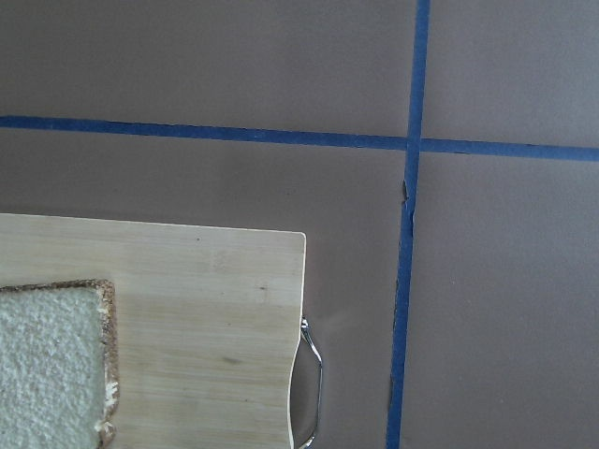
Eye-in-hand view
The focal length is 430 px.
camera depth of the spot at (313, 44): 0.342 m
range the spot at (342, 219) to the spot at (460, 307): 0.113 m
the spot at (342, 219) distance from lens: 0.337 m
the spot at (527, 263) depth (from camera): 0.331 m
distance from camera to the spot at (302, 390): 0.334 m
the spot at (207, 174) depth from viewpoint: 0.342 m
